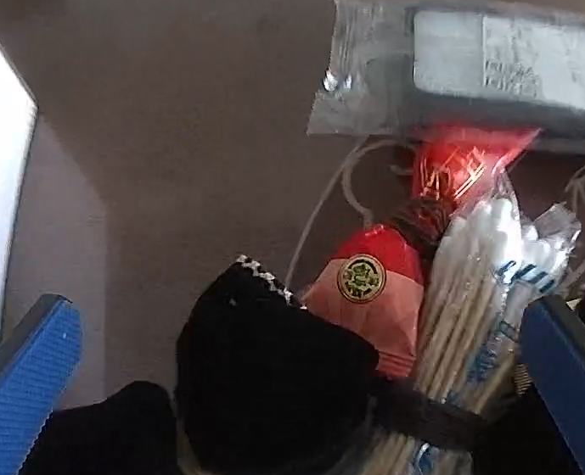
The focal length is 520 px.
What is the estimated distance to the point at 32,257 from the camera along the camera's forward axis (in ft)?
0.62

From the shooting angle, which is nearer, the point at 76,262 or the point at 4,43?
the point at 76,262

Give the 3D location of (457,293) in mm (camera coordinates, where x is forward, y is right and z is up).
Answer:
(137, 44, -16)

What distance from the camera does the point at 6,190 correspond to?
0.20 metres

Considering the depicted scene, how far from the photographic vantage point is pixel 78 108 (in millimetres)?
221

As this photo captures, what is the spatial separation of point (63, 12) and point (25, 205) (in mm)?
126

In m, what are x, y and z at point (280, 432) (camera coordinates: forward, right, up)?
(0.126, -0.003, -0.049)

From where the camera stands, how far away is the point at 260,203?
7.52 inches

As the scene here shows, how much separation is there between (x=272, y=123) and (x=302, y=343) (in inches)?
4.25

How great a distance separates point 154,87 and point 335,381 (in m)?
0.16

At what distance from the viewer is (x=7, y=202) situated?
0.20 m

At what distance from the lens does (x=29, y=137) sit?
21.6 centimetres

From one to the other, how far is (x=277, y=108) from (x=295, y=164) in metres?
0.03

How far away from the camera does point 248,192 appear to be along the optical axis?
19.3 cm

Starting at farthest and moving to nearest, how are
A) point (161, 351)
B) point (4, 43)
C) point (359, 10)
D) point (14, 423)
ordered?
point (4, 43) > point (359, 10) > point (161, 351) > point (14, 423)

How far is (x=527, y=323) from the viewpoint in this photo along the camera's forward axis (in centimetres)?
11.0

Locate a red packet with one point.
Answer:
[370, 292]

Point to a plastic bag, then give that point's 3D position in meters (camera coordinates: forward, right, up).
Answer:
(566, 72), at (0.168, 0.102, 0.058)

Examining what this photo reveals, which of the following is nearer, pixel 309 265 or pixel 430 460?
pixel 430 460
